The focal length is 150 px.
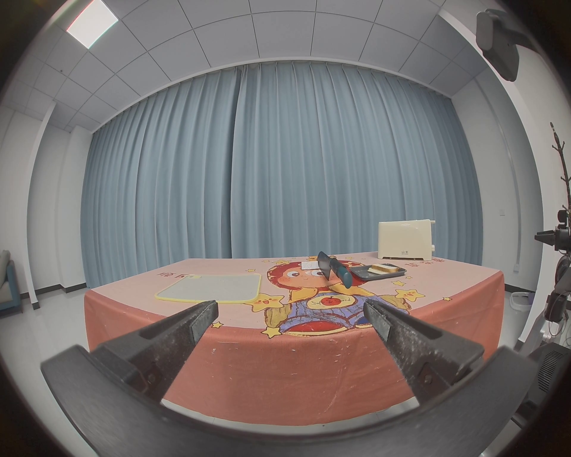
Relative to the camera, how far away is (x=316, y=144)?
127.1cm

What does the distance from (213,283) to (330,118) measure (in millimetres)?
1625

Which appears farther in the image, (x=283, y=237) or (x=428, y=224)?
(x=283, y=237)

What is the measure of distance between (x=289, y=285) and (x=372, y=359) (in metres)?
0.257

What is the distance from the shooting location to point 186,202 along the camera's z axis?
4.223 ft

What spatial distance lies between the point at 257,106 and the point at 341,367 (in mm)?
1793

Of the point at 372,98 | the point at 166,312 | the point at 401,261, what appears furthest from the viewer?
the point at 372,98

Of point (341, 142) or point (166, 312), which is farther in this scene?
point (341, 142)

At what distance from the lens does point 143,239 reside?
4.326ft

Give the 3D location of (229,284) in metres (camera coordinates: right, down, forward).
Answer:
(-0.151, 0.152, 0.394)

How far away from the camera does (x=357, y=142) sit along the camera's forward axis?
125.9 cm

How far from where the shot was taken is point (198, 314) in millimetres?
78

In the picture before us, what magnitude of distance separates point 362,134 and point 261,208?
119.9cm

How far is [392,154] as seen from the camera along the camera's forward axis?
124.9cm

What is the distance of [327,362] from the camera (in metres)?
0.176

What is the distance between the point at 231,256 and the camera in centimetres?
129.1

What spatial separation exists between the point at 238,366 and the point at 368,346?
19.3cm

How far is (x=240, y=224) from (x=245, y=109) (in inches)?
44.84

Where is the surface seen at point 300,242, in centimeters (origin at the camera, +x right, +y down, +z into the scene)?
(12.9, 11.7, 126.9)

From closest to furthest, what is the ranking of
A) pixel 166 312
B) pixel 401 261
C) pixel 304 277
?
1. pixel 166 312
2. pixel 304 277
3. pixel 401 261

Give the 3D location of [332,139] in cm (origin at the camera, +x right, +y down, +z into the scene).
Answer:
(43.3, -81.3, 126.6)

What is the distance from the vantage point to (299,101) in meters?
1.276

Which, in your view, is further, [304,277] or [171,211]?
[171,211]
